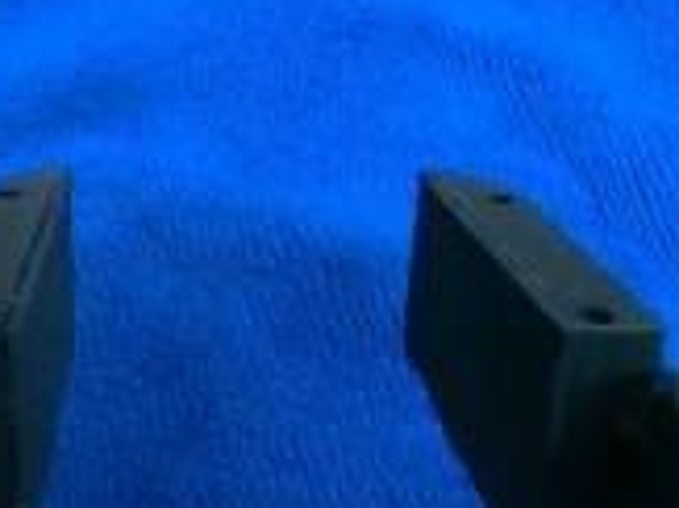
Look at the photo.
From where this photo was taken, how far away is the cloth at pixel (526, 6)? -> 186 millimeters
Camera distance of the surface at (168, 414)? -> 134 millimeters
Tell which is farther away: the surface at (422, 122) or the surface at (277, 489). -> the surface at (422, 122)
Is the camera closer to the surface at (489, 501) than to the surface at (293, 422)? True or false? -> true
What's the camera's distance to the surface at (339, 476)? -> 136 millimeters
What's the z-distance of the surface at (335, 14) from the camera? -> 175 millimeters
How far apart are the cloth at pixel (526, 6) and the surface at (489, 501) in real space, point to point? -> 121 millimeters
